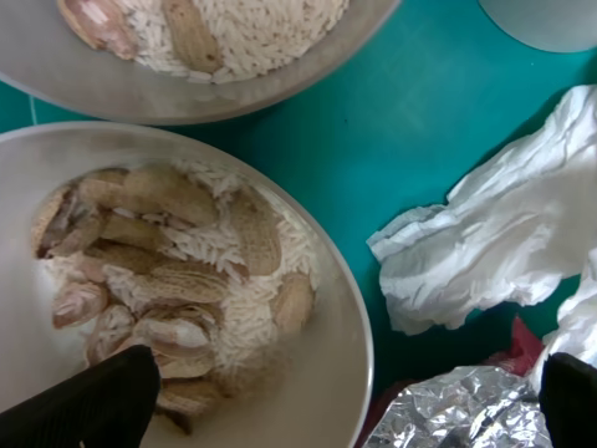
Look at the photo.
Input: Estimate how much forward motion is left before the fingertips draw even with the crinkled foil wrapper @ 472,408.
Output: 19 millimetres
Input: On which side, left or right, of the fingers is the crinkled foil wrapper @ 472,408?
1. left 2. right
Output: 2
